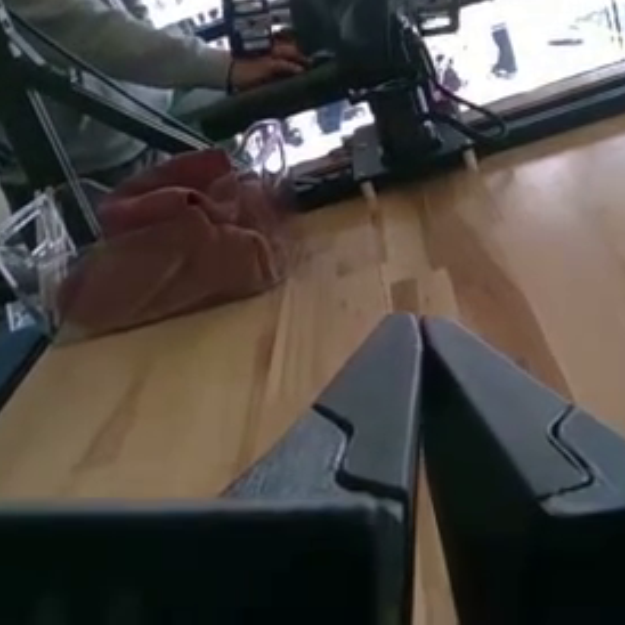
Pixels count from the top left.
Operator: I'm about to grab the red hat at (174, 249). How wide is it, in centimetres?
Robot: Approx. 17.7 centimetres.
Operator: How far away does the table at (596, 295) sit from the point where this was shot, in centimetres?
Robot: Approx. 44.4 centimetres.
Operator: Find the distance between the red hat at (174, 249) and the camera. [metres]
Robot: Approx. 0.612 metres.
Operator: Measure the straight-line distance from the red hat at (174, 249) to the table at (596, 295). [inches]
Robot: Approx. 13.4 inches.
